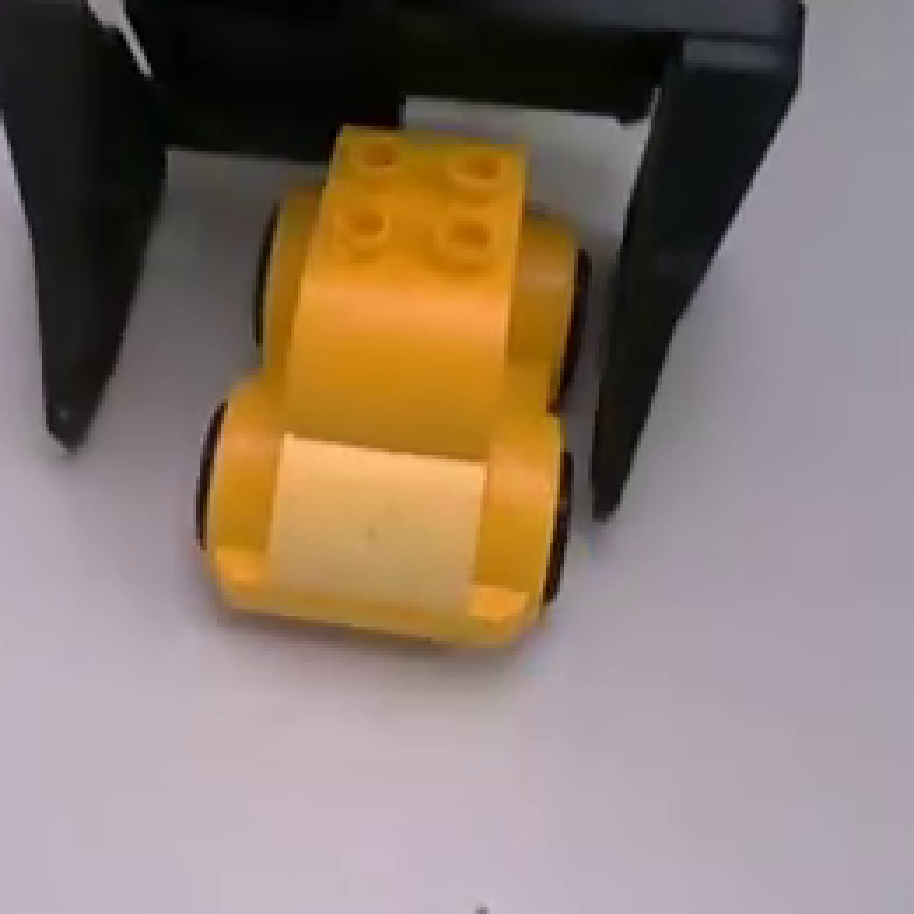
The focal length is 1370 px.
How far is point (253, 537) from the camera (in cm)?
22.1
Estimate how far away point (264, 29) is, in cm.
25.6
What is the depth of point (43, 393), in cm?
26.7
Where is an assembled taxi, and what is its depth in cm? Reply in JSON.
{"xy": [400, 379], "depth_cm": 20.6}
